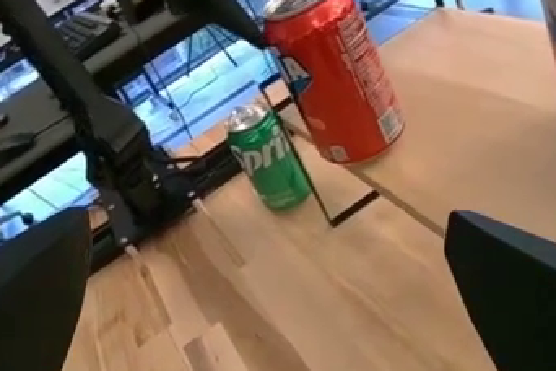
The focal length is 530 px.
Find the left/right offset of the red can at pixel 317,38 relative to the tips of the gripper. -> Estimate: 1.6 in to the right.
Forward distance along the approach axis, fingertips to the red can at pixel 317,38? -> 9.2 in.
